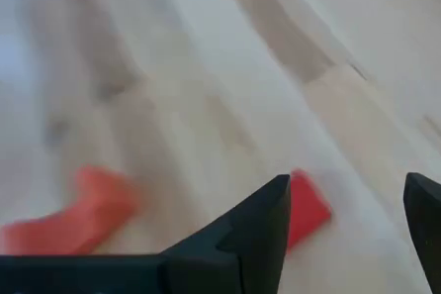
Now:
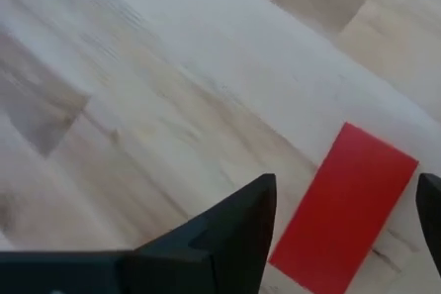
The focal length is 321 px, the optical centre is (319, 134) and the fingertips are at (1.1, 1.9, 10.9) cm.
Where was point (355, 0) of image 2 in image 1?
[321, 69]
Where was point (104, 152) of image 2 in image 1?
[139, 115]
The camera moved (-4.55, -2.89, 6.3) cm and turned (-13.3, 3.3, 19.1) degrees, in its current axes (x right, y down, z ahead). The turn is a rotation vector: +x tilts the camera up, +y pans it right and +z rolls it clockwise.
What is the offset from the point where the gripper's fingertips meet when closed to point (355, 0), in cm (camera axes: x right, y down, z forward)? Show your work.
In image 1: (321, 69)
Lens distortion: small
Without the rotation = (321, 69) rotated by (13.3, -3.3, -19.1) degrees = (266, -6)
Parallax in x = 266 - 355 = -89 px
Pixels from centre = 266 - 319 = -53 px
Depth = (focal length · move right - pixels from centre · move ahead) / parallax = (321 · (-4.55) - (-53) · 6.3) / (-89) = (-1460.55 - (-333.9)) / (-89) = -1126.65 / (-89) = 12.7 cm
Right of the camera = (x - centre x) · depth / focal length = (355 - 319) · 12.7 / 321 = 1.4 cm
Down from the camera = (y - centre y) · depth / focal length = (0 - 134) · 12.7 / 321 = -5.3 cm
Offset = (right, down, depth) - fingertips = (1.4, -5.3, 12.7) - (1.1, 1.9, 10.9) = (0.3, -7.2, 1.8) cm
Between the fingers? no
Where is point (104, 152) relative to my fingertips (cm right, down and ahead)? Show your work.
In image 1: (139, 115)
Lens distortion: small
Without the rotation = (139, 115) rotated by (13.3, -3.3, -19.1) degrees = (102, 105)
Parallax in y = 105 - 152 = -47 px
Pixels from centre = 105 - 134 = -29 px
Depth = (focal length · move down - pixels from centre · move ahead) / parallax = (321 · (-2.89) - (-29) · 6.3) / (-47) = (-927.69 - (-182.7)) / (-47) = -744.99 / (-47) = 15.9 cm
Right of the camera ≈ -10.8 cm
Down from the camera ≈ 0.9 cm
Offset = (right, down, depth) - fingertips = (-10.8, 0.9, 15.9) - (1.1, 1.9, 10.9) = (-11.9, -1.0, 5.0) cm
Between the fingers? no
